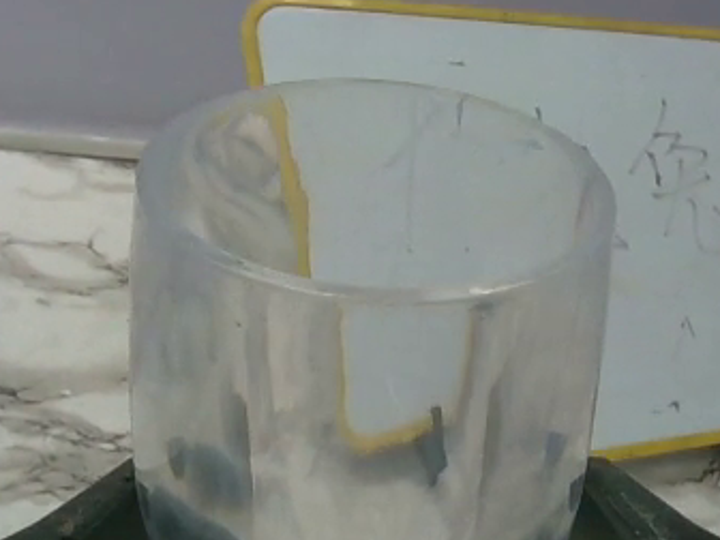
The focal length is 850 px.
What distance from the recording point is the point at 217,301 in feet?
0.29

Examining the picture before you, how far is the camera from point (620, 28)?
423 mm

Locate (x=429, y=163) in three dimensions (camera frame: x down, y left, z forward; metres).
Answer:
(-0.015, -0.010, 0.127)

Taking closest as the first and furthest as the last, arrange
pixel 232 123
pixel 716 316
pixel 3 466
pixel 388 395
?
pixel 388 395
pixel 232 123
pixel 3 466
pixel 716 316

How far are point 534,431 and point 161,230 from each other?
4.8 cm

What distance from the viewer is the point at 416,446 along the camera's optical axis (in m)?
0.09

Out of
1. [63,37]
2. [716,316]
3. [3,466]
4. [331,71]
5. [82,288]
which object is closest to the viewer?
[3,466]

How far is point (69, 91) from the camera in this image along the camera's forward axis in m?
0.54

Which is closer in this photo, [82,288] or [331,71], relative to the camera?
[331,71]

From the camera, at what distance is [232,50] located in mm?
532

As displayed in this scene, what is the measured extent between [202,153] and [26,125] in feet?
1.55

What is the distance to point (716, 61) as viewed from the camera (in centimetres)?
44.2

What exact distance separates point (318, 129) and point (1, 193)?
39.4 cm

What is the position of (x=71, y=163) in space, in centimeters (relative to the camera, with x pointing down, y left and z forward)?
(-6.0, 16.6, 50.7)

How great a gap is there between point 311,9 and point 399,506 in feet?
0.99

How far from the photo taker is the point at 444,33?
386 millimetres

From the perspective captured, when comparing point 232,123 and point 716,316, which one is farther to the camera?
point 716,316

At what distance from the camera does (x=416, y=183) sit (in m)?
0.13

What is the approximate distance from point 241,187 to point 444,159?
0.03 meters

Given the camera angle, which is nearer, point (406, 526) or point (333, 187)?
point (406, 526)

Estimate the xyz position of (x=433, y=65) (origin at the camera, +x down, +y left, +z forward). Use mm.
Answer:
(-88, -33, 378)

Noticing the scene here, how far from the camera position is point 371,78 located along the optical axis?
36.5 centimetres
